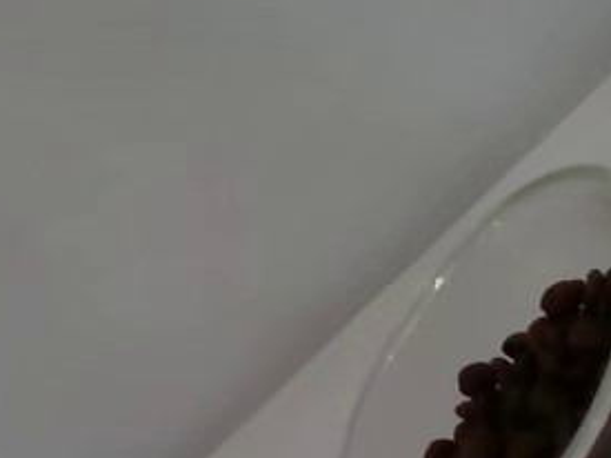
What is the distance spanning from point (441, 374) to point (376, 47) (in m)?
0.230

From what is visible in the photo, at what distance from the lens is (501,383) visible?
0.251 meters

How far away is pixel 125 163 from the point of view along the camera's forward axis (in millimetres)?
513

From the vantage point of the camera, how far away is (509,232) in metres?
0.249

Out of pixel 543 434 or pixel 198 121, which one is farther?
pixel 198 121

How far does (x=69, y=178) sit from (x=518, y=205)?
30.4 cm

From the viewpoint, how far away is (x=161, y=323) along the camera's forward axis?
56.2 cm

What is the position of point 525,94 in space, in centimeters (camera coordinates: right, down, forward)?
(7.7, -4.7, 47.2)

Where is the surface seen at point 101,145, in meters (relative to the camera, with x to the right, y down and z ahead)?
(-0.077, -0.031, 0.509)

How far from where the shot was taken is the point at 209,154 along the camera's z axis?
19.90 inches

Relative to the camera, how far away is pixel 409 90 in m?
0.477

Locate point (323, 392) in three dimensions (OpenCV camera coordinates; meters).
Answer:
(0.007, 0.061, 0.500)

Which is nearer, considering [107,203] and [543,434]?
[543,434]

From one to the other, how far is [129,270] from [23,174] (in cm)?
5.8

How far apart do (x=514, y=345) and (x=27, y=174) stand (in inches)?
12.18

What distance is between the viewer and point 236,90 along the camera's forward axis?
1.596ft

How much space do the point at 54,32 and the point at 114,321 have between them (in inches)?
5.39

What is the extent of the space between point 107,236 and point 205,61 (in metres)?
0.094

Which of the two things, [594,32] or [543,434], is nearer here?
[543,434]

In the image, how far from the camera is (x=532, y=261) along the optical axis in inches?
9.81

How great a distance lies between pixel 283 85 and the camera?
19.00 inches
